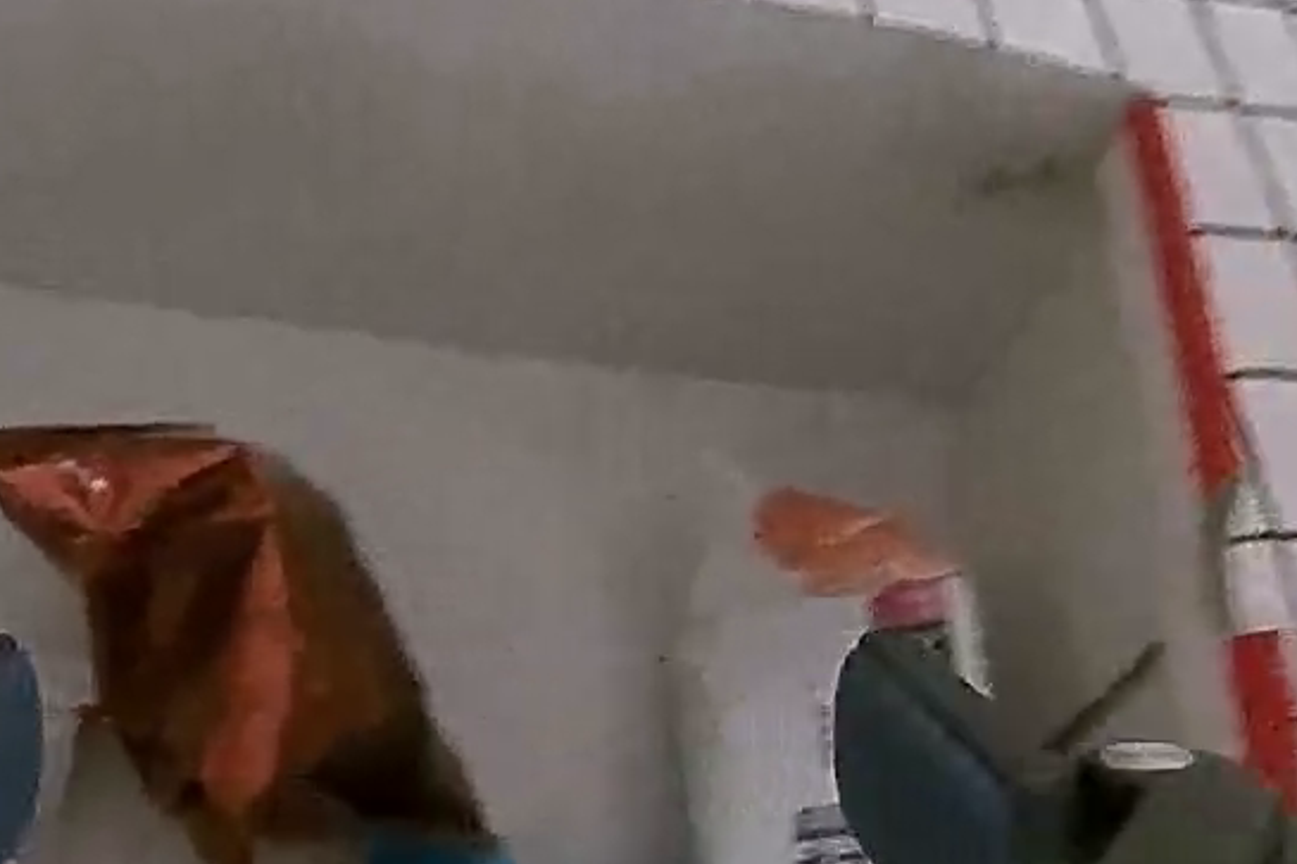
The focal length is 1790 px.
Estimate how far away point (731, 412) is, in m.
0.376
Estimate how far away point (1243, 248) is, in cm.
43.5
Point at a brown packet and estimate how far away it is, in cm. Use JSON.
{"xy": [253, 679], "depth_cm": 27.0}
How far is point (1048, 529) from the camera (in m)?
0.321
